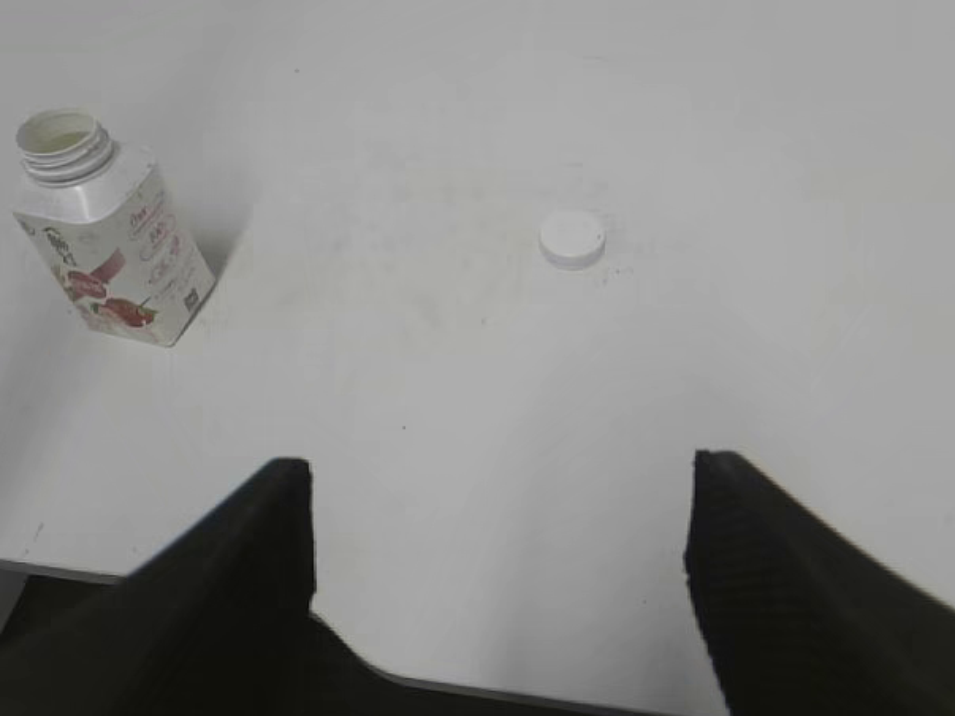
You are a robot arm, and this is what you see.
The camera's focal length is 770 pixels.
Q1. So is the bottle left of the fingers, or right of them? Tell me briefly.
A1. The bottle? left.

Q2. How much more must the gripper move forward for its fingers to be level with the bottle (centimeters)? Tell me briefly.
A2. Roughly 26.0cm ahead of the tips.

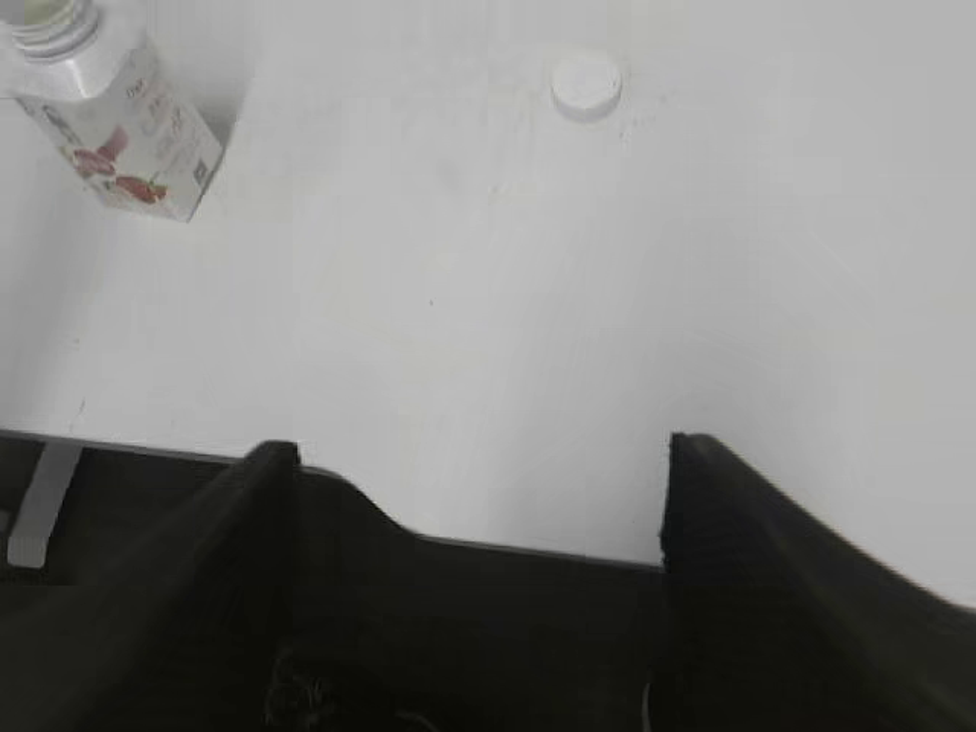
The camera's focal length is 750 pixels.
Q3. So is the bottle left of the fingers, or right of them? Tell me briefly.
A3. The bottle? left.

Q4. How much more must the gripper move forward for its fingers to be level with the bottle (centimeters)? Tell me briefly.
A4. Roughly 25.8cm ahead of the tips.

